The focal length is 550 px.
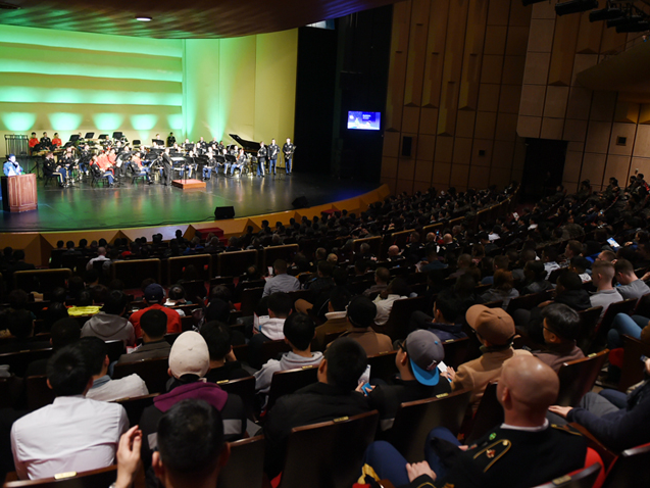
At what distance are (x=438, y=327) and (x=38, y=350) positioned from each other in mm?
2715

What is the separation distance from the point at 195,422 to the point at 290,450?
675 mm

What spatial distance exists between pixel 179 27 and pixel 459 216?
686cm

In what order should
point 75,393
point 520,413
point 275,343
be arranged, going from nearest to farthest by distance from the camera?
point 520,413 → point 75,393 → point 275,343

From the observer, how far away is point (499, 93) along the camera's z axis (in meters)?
17.6

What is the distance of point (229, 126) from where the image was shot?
21507mm

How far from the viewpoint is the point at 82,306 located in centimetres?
523

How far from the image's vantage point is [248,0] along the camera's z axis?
311 inches

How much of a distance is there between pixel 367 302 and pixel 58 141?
637 inches

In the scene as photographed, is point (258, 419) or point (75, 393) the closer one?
point (75, 393)

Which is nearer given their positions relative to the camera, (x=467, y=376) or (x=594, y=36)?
(x=467, y=376)

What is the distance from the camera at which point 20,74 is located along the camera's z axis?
17.3m

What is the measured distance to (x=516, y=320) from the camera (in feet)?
14.4

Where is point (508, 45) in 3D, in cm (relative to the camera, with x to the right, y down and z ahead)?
(578, -624, 1721)

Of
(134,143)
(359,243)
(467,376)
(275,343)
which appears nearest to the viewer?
(467,376)

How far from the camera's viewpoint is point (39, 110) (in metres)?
17.8

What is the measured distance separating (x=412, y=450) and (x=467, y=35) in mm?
17364

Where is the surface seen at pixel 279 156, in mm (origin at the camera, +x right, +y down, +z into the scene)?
(-1759, -3354, 21230)

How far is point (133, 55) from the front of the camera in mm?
19840

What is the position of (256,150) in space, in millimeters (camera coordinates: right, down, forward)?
(-2266, -3102, 18366)

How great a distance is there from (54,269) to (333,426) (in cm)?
626

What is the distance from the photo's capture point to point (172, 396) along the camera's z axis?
94.1 inches

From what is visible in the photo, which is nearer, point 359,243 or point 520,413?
point 520,413
